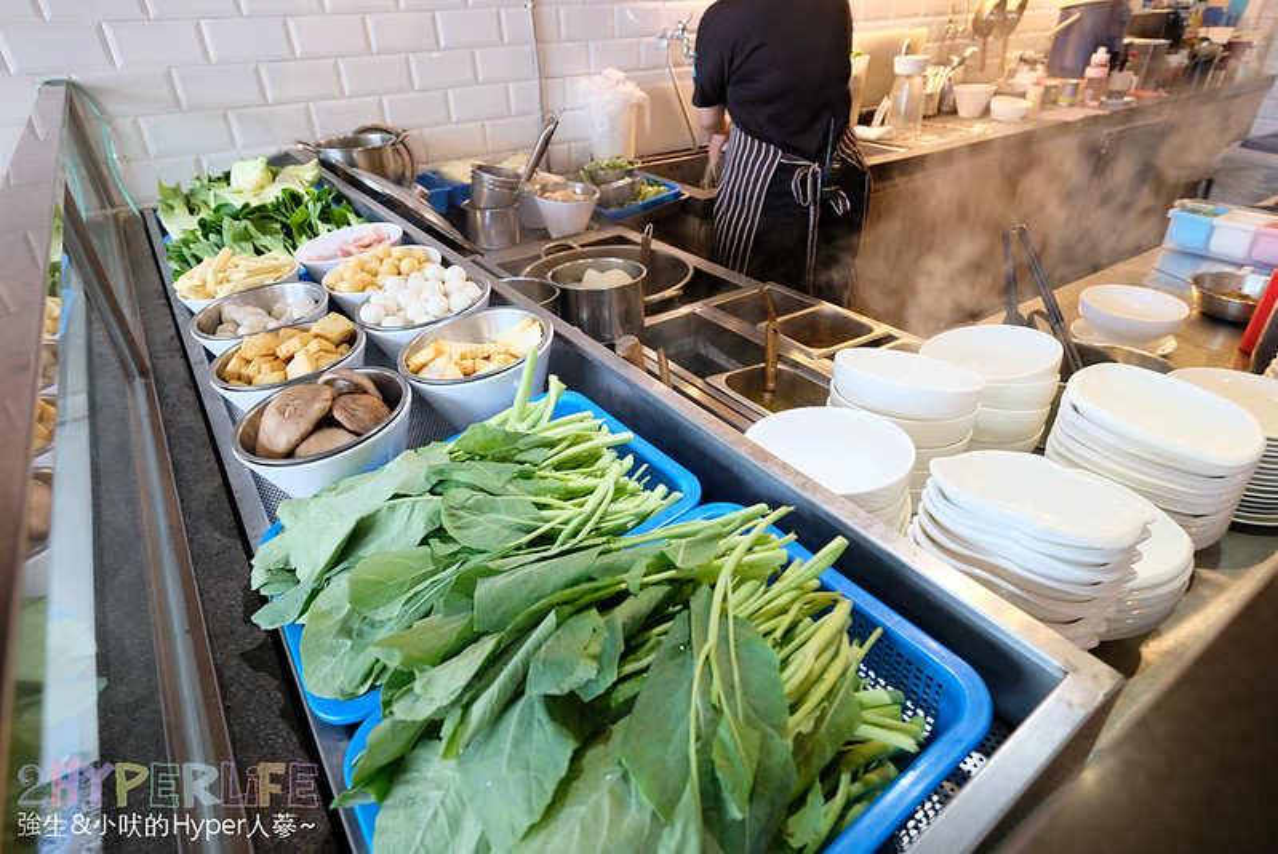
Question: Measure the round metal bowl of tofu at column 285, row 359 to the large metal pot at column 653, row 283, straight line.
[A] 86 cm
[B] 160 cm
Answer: A

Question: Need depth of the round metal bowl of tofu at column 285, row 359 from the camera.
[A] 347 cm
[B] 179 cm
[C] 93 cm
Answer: C

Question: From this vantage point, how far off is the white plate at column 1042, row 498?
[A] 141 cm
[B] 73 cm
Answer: B

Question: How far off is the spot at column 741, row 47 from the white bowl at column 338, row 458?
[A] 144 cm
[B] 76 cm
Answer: A

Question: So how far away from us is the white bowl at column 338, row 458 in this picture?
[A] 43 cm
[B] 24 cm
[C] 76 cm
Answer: C

